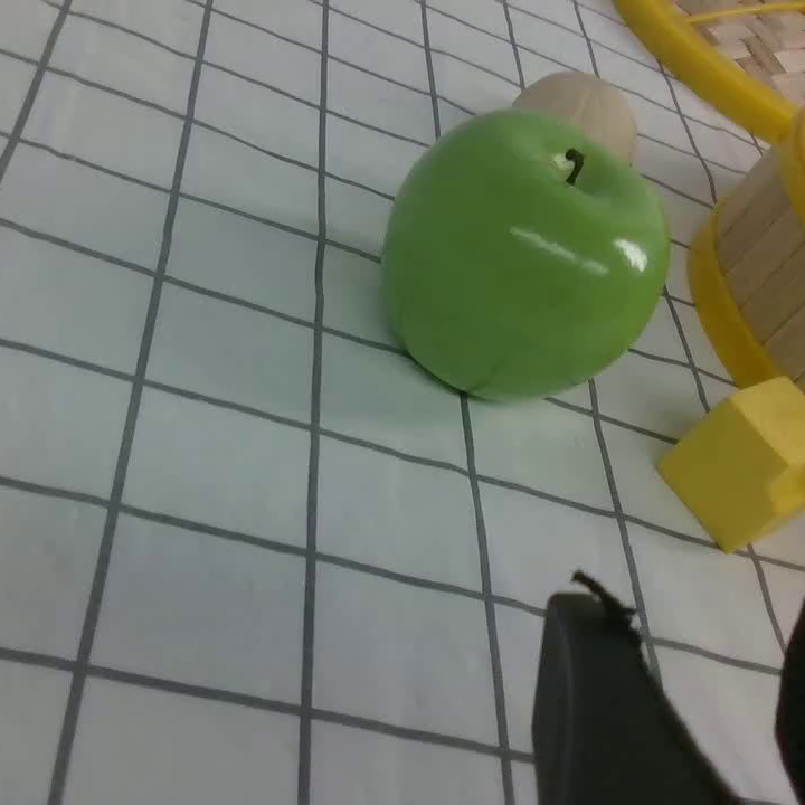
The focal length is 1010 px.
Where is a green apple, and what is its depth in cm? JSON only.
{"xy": [527, 230], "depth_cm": 25.9}
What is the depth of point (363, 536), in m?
0.250
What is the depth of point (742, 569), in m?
0.300
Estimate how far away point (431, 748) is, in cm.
21.9
